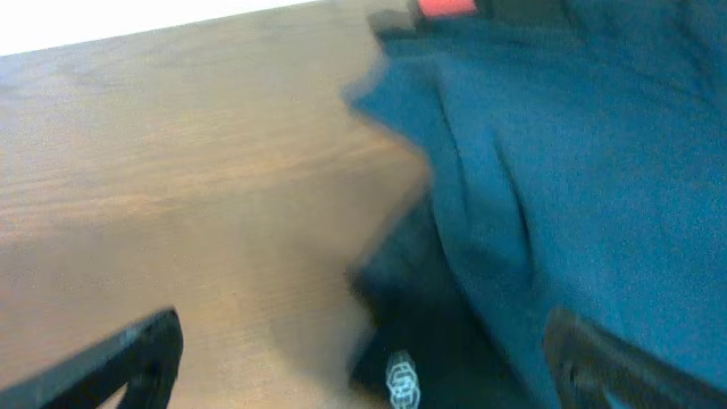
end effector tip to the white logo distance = 13.9 cm
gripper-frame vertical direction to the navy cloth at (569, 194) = down
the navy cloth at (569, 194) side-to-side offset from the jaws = right 14.0 cm
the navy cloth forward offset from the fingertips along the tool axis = 15.5 cm
